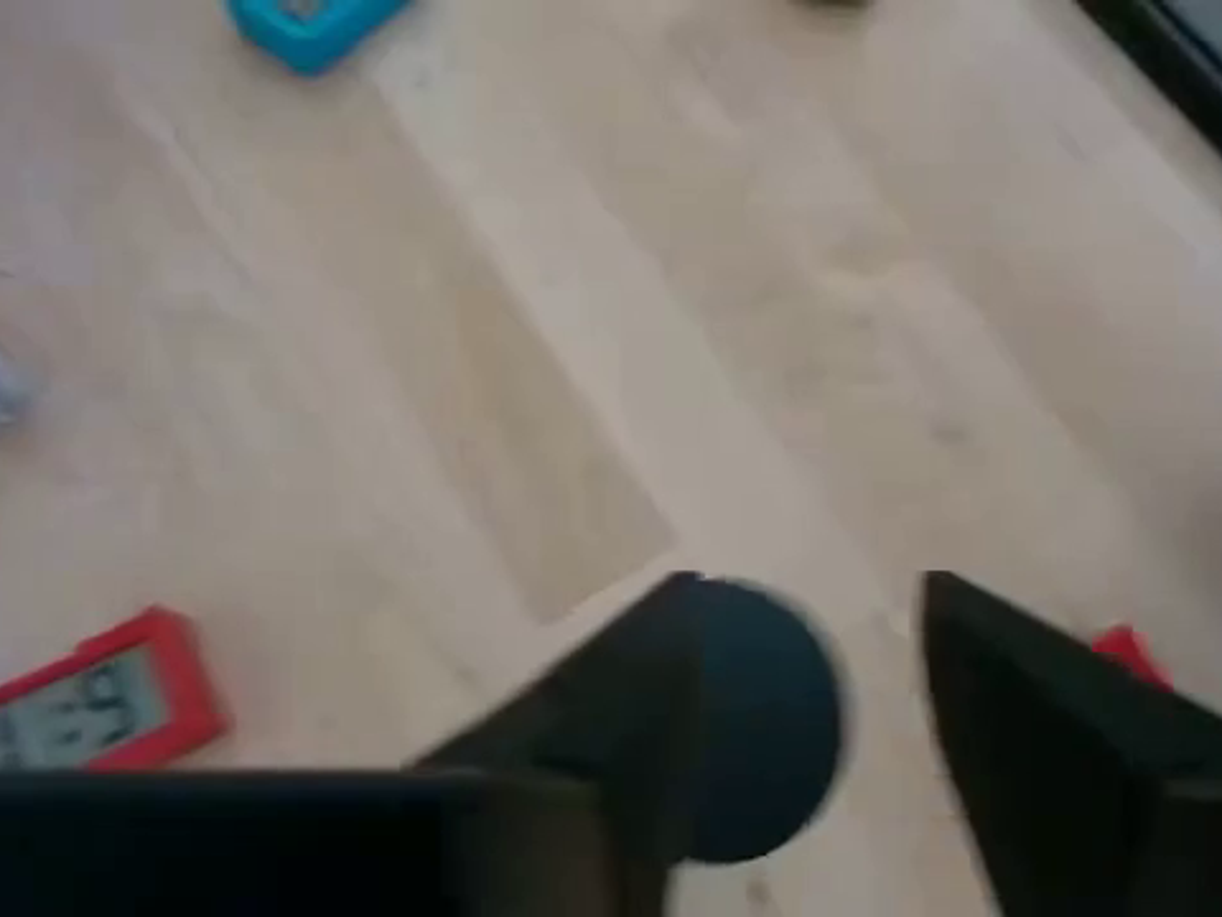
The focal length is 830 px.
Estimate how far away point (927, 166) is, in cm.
32.7
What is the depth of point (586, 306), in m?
0.275
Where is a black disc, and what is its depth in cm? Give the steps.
Position in the image: (765, 714)
Endpoints: (765, 855), (768, 595)
Apparent size = √((768 - 765)² + (855 - 595)²) = 260 px
Physical size ≈ 4.1 cm
Distance from the camera = focal length × physical size / apparent size = 830 × 4.1 / 260 = 13.1 cm
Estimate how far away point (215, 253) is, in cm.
25.8
